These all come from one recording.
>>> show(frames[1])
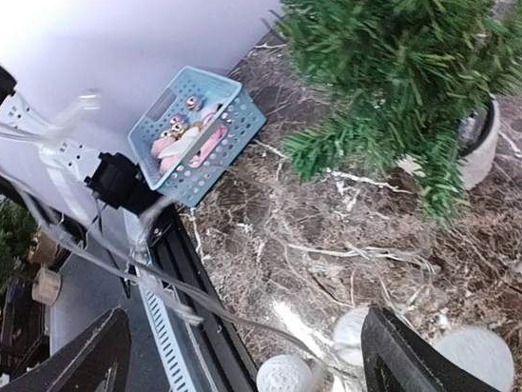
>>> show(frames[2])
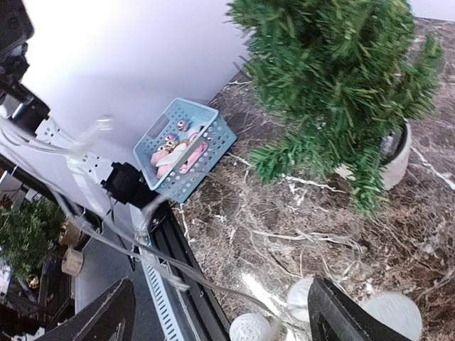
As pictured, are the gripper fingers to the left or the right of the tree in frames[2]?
left

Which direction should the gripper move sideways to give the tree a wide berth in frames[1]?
left

